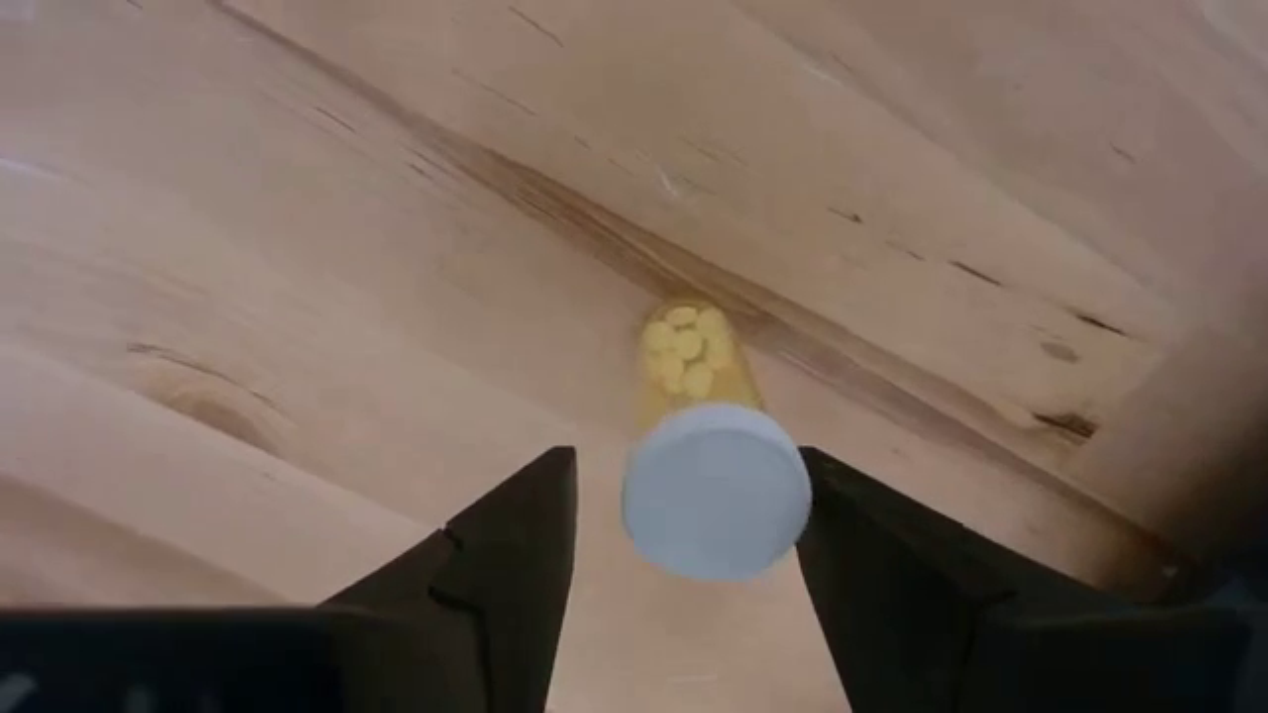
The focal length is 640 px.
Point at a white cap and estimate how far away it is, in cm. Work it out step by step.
Location: (716, 494)
Endpoints: (623, 492), (809, 492)
Size in the image = 809 - 623 = 186 px
Physical size ≈ 2.5 cm
Distance from the camera = focal length · physical size / size in the image = 640 · 2.5 / 186 = 8.6 cm
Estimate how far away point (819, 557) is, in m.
0.09
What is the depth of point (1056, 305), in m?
0.14
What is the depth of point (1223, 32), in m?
0.12
